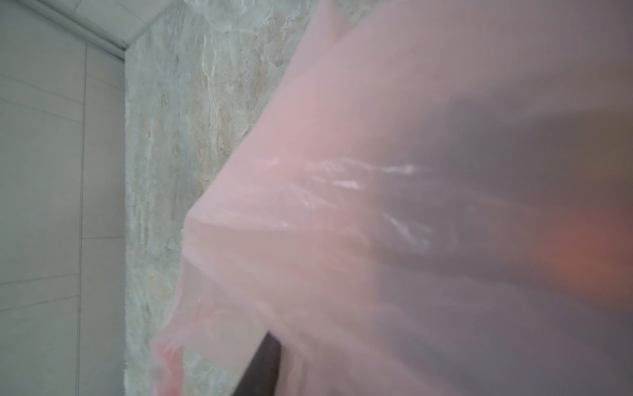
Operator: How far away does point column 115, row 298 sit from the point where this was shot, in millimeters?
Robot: 441 mm
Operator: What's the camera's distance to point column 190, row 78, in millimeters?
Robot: 339 mm
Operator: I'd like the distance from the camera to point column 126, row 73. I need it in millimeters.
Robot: 441 mm
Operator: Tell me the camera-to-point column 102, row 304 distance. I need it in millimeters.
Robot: 422 mm
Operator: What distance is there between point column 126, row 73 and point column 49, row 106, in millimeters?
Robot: 135 mm
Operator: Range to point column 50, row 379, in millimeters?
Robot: 365 mm
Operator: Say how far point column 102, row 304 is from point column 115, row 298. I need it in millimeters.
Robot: 22 mm
